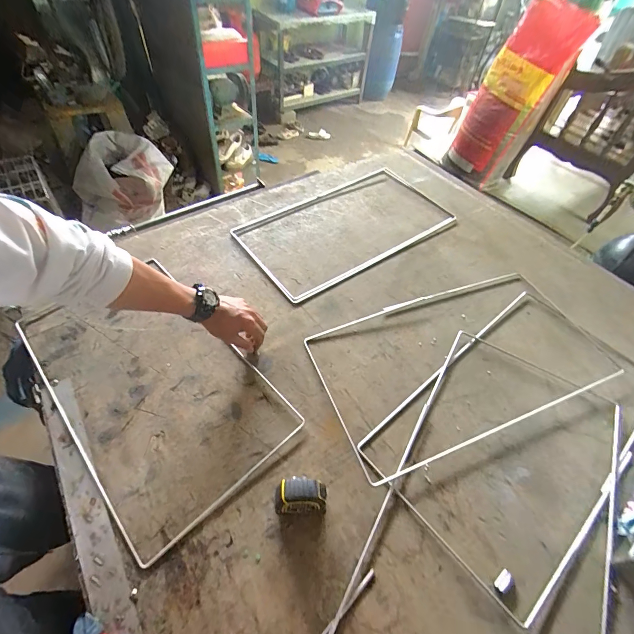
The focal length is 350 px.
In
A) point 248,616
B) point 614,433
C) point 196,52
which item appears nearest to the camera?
point 248,616

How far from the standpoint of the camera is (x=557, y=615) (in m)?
0.451

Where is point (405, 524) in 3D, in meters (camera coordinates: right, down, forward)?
(0.130, 0.303, 0.507)

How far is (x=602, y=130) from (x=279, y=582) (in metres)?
2.752

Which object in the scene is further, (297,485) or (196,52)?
(196,52)

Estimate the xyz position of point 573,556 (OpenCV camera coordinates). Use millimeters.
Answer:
(363, 339, 492)

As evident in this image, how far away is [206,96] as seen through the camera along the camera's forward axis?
1.960 m

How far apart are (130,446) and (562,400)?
0.761 metres

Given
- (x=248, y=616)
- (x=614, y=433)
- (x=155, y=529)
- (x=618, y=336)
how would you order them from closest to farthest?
(x=248, y=616) → (x=155, y=529) → (x=614, y=433) → (x=618, y=336)

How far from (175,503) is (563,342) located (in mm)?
795

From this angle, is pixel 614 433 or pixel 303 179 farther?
pixel 303 179

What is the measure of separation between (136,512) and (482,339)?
68.9 cm

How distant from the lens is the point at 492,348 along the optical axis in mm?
713

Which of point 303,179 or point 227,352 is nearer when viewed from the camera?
point 227,352

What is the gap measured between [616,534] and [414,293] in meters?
0.521

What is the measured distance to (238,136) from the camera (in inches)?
93.55

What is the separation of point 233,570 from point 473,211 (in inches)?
40.53

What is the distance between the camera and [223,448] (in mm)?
564

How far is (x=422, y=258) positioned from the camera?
0.900 meters

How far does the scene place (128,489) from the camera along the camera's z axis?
0.526 metres

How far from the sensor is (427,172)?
1.158 meters

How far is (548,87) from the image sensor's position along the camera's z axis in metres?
1.583

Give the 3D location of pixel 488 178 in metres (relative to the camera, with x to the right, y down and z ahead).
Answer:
(0.918, -0.742, 1.860)
